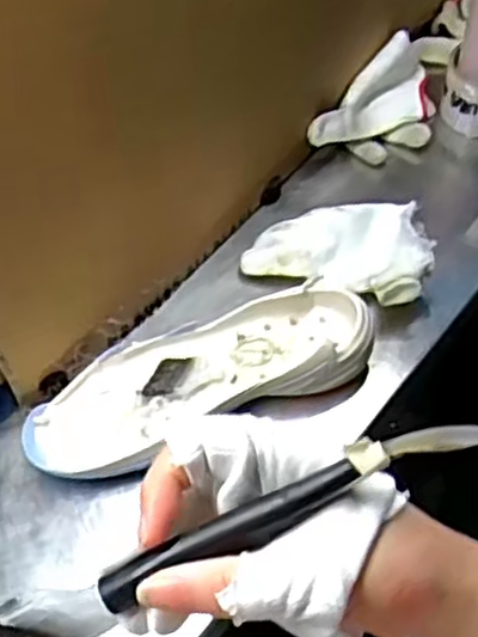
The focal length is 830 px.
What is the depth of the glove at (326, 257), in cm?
73.7
